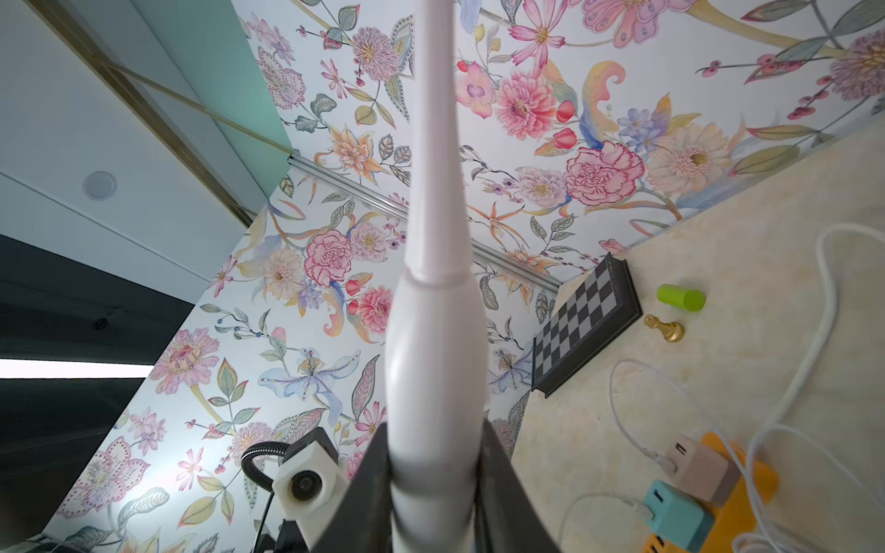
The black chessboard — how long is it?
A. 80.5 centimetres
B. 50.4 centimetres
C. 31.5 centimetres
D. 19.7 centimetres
C
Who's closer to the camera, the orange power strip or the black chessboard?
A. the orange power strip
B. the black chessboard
A
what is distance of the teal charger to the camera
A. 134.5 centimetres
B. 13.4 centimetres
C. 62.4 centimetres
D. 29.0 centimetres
D
